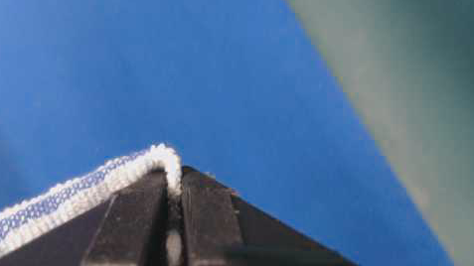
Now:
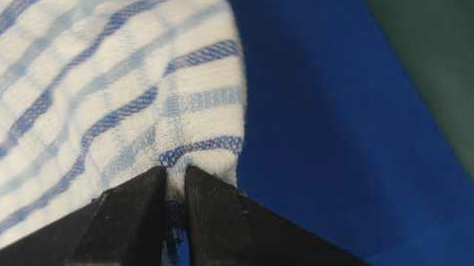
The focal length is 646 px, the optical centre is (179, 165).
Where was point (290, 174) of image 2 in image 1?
hidden
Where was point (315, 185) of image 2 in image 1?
hidden
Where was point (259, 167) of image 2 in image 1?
hidden
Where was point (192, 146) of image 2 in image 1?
hidden
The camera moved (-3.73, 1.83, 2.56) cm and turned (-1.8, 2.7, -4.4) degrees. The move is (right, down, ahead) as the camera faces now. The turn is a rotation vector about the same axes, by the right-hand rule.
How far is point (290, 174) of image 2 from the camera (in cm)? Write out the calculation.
Match in image 1: hidden, so can't triangulate
Estimated depth ≈ 30.3 cm
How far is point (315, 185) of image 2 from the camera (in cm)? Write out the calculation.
Match in image 1: hidden, so can't triangulate
Estimated depth ≈ 30.3 cm
